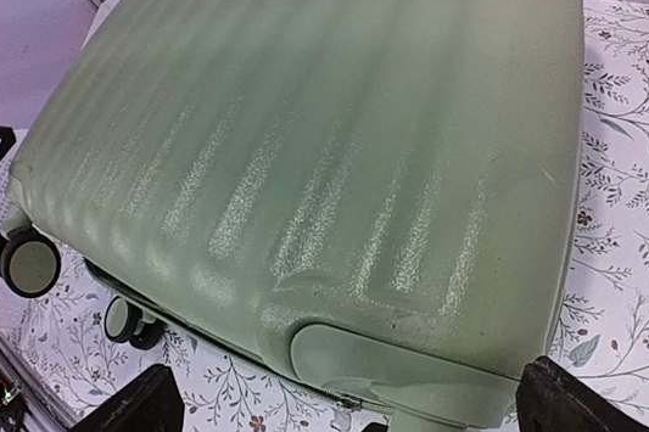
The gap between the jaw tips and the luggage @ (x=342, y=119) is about 9.8 centimetres.
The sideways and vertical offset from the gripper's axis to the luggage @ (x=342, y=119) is 0.2 centimetres to the left and 4.1 centimetres up.
